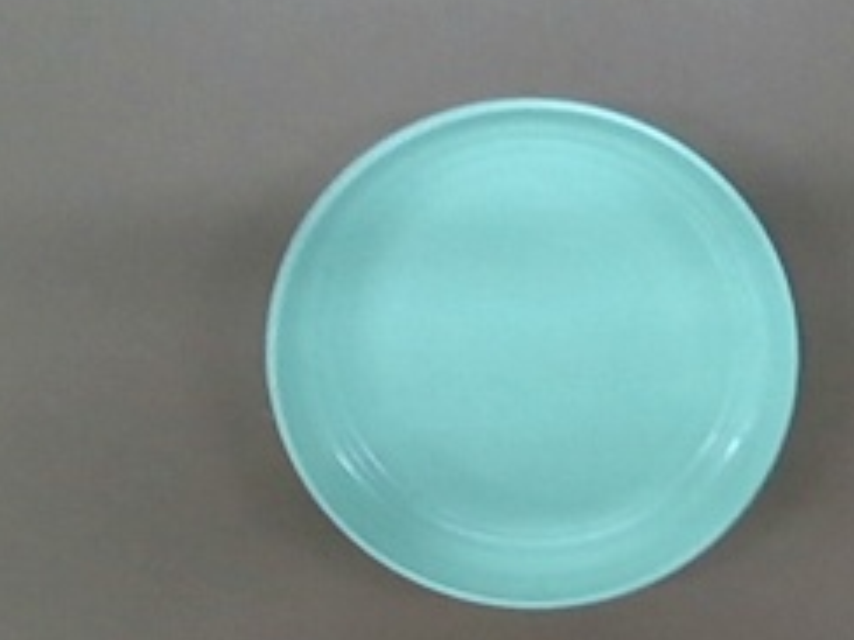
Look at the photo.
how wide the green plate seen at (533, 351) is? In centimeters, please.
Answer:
About 19.7 cm.
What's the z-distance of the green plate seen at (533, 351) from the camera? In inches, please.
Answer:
Roughly 20.7 in from the viewpoint.
